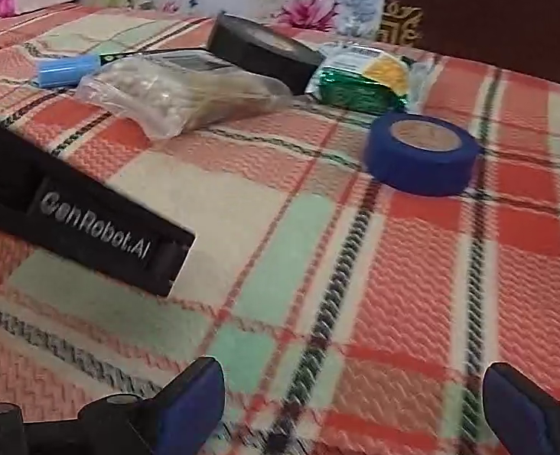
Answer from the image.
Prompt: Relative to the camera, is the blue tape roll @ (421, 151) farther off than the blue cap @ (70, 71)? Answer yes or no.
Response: no

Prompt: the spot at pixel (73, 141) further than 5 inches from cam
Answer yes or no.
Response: yes

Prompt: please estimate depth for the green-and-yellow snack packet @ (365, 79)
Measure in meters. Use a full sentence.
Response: The z-distance from the camera to the green-and-yellow snack packet @ (365, 79) is 0.32 meters.

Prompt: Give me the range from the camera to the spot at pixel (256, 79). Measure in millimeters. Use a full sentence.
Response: The spot at pixel (256, 79) lies at roughly 301 millimeters from the camera.

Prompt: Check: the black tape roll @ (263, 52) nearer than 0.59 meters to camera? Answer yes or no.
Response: yes

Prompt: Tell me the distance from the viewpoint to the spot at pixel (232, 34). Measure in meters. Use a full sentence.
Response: In camera coordinates, the spot at pixel (232, 34) has a depth of 0.32 meters.

